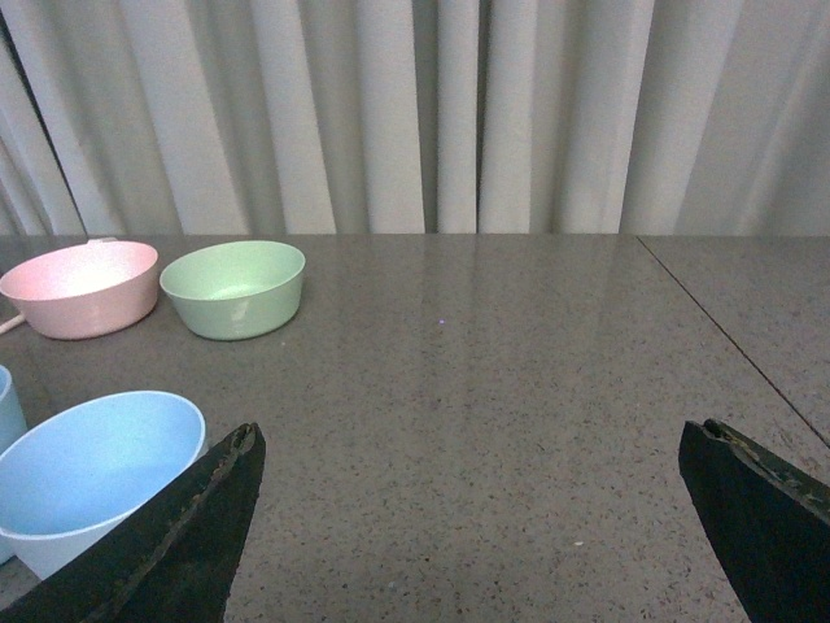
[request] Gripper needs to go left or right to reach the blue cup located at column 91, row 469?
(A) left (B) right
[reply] A
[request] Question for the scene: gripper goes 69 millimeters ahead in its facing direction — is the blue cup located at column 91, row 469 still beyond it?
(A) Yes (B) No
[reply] A
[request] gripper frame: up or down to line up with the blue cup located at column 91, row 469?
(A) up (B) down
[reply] B
